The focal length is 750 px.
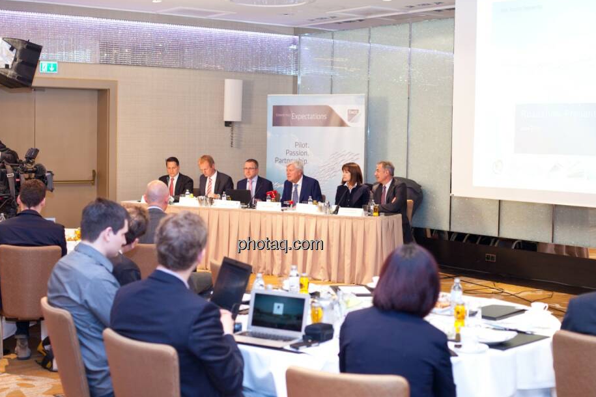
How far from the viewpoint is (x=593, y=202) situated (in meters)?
7.19

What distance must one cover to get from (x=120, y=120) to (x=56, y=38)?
1.35 meters

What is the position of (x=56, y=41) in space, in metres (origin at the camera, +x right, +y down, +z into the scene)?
(-3.15, -2.04, 9.79)

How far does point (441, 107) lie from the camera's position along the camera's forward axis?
971cm

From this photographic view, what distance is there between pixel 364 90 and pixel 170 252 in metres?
8.32

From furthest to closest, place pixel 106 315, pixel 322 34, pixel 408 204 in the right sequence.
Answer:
pixel 322 34 > pixel 408 204 > pixel 106 315

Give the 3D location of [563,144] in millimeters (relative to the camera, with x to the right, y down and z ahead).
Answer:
(2612, -529, 7456)

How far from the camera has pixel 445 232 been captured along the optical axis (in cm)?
984

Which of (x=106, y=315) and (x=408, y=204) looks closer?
(x=106, y=315)

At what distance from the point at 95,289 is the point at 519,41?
227 inches

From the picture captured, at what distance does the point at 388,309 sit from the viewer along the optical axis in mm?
2523

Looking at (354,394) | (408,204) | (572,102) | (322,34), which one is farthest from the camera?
(322,34)

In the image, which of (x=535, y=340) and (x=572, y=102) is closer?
(x=535, y=340)

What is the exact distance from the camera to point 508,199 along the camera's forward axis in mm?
7809

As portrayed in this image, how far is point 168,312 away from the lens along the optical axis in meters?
2.63

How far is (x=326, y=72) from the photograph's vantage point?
449 inches

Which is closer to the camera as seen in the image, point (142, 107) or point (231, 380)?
point (231, 380)

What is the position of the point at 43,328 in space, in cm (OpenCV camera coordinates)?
(-188, 96, 554)

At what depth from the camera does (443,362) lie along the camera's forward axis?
2496 mm

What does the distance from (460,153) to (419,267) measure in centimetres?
600

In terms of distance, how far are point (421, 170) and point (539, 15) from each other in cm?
297

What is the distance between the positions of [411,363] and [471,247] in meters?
7.26

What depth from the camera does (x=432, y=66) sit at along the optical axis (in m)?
9.79
